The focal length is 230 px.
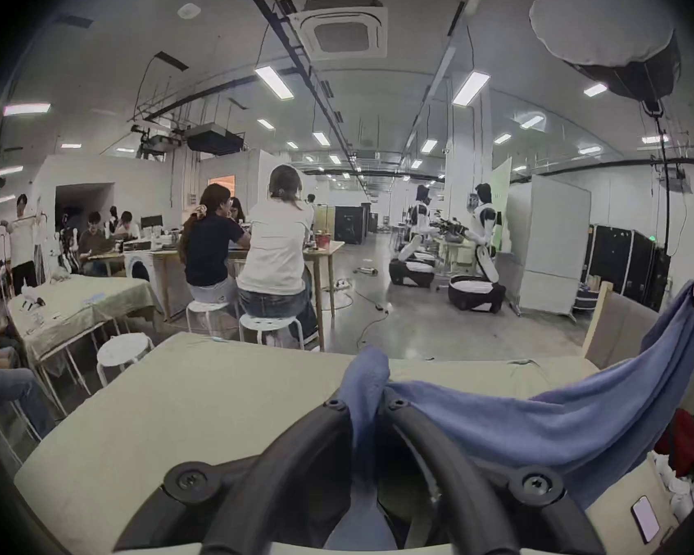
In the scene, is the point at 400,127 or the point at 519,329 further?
the point at 400,127

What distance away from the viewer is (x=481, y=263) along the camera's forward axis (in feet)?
8.169

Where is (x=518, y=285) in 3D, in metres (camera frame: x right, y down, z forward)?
(2.197, 0.073, 2.455)

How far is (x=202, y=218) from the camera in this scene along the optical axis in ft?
4.106

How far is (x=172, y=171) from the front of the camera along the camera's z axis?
529.0 cm

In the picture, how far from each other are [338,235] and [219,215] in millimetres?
6103

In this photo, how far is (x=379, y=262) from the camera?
16.680ft

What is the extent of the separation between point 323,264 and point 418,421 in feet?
15.871

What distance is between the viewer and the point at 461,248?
3.431m

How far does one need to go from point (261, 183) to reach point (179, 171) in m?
2.690

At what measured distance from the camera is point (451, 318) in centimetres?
229.2

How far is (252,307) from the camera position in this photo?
1.163 metres

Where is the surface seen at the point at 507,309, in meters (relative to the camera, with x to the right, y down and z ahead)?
(2.110, 0.395, 2.567)

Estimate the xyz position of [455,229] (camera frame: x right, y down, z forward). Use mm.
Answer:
(1197, -551, 2371)

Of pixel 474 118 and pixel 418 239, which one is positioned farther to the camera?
pixel 474 118

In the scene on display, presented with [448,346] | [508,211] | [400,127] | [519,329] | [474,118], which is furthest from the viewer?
[400,127]

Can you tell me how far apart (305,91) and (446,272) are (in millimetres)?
5890

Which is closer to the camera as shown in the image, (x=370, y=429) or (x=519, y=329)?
(x=370, y=429)

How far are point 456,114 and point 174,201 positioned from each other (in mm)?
7998

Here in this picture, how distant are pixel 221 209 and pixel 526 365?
72.11 inches

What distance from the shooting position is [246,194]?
19.865 ft

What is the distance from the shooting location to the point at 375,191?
23.786 feet

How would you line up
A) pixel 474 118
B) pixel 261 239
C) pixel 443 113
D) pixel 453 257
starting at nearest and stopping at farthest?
pixel 261 239 < pixel 453 257 < pixel 474 118 < pixel 443 113
